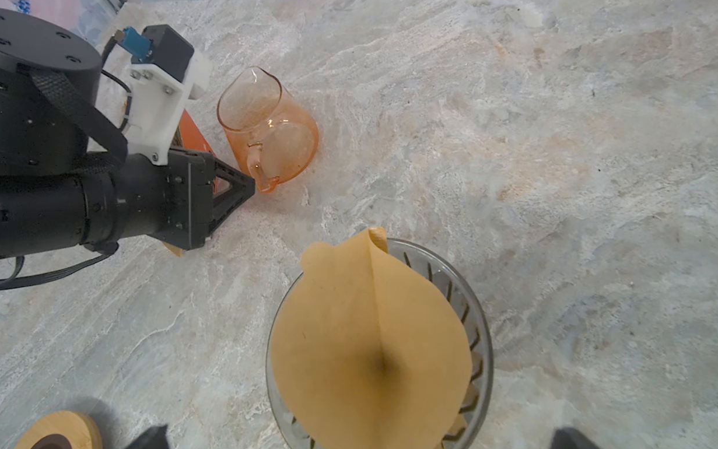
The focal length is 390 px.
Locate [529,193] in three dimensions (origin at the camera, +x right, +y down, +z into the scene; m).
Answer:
(0.168, -0.028, 0.387)

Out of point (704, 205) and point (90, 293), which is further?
point (90, 293)

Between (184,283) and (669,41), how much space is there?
0.585 metres

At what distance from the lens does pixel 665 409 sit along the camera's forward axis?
0.289 m

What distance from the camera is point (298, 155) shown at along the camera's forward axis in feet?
1.566

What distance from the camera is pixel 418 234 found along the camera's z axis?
1.306 feet

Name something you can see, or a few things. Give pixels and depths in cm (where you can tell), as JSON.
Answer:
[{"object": "brown paper coffee filter", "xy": [363, 360], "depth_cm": 24.1}, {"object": "glass dripper", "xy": [479, 337]}]

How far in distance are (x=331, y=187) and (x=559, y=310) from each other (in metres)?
0.257

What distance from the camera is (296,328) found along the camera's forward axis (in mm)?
206

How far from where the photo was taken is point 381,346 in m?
0.246

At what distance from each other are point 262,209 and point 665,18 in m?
0.493

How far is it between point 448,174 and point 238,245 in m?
0.245

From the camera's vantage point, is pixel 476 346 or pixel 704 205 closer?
pixel 476 346

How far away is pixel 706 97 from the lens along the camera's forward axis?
382 millimetres

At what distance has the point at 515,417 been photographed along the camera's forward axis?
12.24 inches

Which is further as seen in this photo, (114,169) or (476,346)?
(114,169)

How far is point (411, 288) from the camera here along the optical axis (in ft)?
0.638

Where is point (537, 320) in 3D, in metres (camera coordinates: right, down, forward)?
(0.153, 0.078, 0.336)
